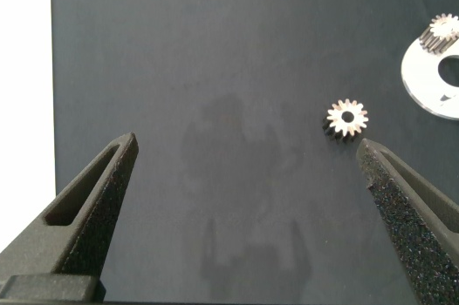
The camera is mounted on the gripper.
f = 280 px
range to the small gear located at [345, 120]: 37.2 cm
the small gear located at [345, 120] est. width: 4.8 cm
